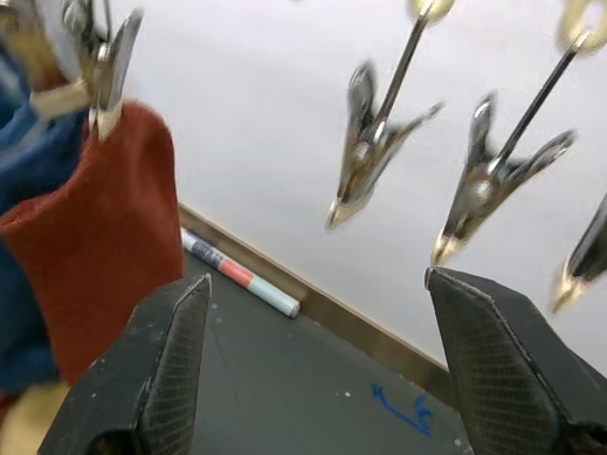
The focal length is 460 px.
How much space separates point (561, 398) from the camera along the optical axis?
0.062 m

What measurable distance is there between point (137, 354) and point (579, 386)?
64 millimetres

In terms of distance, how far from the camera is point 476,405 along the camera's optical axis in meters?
0.082

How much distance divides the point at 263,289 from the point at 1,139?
1.031m

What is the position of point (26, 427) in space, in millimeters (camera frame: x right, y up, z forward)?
(-161, -117, 254)

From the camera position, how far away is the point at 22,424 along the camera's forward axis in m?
0.254

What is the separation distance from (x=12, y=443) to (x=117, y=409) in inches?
9.92

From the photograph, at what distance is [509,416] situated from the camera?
0.233 feet

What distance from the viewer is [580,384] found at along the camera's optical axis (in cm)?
6.5

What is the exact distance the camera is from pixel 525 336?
0.073 m

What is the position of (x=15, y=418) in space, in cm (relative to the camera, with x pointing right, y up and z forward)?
(-16.8, -11.2, 25.4)

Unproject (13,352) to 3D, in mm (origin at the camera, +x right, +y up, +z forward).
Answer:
(-164, -71, 247)

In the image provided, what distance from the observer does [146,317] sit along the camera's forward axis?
77 mm

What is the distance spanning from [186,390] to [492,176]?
0.188 metres

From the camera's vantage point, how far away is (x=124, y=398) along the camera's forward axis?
6.1 cm

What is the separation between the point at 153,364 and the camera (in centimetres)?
6.6
